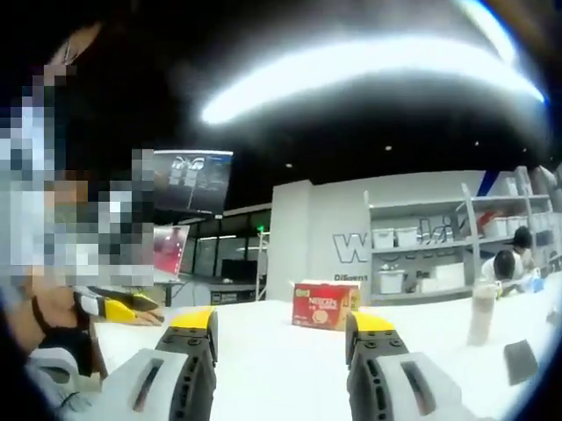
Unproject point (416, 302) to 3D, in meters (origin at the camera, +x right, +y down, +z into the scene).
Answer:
(1.865, 1.037, 1.911)

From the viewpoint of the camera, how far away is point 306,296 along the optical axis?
2.094 feet

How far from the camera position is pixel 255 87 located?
4.397 ft

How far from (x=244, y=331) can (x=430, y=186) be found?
328.6 centimetres

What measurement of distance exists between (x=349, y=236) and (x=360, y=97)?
203.4 centimetres

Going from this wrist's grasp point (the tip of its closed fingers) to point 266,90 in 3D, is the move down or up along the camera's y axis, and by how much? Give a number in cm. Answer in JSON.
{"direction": "up", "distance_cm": 130.8}

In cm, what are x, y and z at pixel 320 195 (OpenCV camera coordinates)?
(70.1, -55.7, 319.8)

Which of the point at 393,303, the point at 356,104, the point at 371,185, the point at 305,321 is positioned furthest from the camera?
the point at 371,185

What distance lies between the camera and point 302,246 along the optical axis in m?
2.879

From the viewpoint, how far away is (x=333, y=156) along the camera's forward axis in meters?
2.528

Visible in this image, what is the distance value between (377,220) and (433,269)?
116.5 cm

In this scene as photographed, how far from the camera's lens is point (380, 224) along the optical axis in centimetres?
255.5

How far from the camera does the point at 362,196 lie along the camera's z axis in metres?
2.872

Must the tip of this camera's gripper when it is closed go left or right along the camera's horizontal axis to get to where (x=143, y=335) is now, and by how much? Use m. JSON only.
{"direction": "left", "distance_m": 0.346}

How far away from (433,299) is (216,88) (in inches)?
145.05

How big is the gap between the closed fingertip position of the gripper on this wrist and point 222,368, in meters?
0.280

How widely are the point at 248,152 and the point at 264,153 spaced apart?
24.5cm

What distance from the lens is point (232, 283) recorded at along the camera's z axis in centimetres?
257.7

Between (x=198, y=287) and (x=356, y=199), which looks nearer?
(x=198, y=287)

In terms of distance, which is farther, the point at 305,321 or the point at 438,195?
the point at 438,195

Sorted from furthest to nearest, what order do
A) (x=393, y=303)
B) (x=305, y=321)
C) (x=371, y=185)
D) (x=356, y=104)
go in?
(x=371, y=185) > (x=393, y=303) > (x=356, y=104) > (x=305, y=321)

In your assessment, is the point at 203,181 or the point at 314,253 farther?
the point at 314,253

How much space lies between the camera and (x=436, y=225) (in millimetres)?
2111

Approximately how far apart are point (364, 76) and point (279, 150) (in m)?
1.555

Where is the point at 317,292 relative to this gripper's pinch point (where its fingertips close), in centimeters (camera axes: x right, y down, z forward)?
(11.7, 17.7, 49.6)

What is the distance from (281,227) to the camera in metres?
3.109

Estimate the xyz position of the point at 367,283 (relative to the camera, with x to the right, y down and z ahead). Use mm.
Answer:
(1291, 852, 2488)
